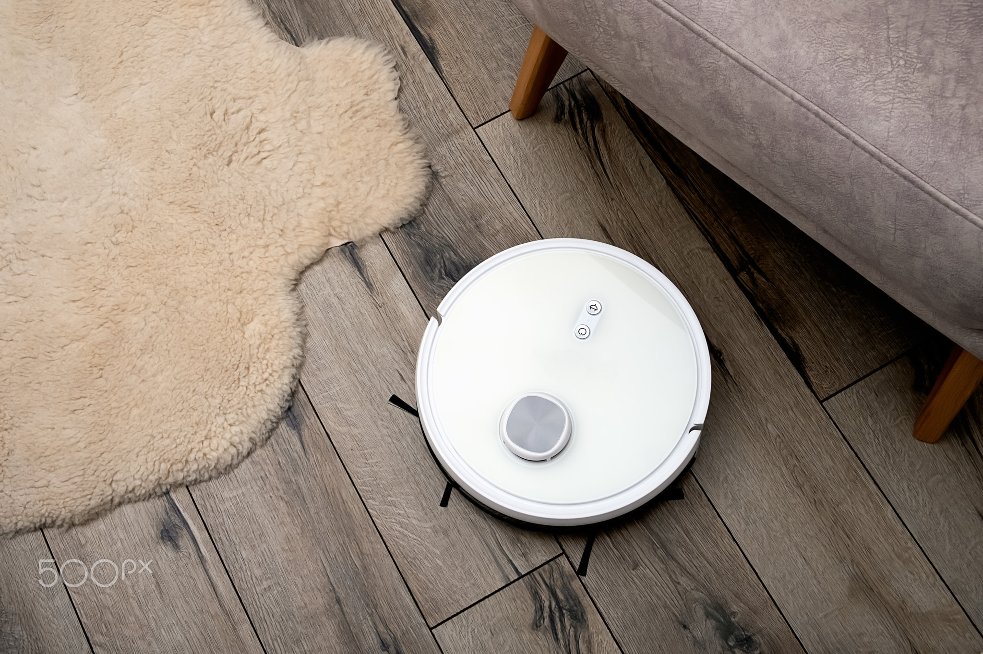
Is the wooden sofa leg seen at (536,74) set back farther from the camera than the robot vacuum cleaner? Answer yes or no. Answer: Yes.
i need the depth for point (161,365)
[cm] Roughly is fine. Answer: Along the camera's viewing axis, point (161,365) is 115 centimeters out.
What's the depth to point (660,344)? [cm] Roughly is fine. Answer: Seen from the camera, point (660,344) lies at a depth of 101 centimeters.
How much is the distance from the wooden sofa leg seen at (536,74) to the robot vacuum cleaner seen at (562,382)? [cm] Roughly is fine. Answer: From the wooden sofa leg seen at (536,74) to the robot vacuum cleaner seen at (562,382) it is 44 centimeters.
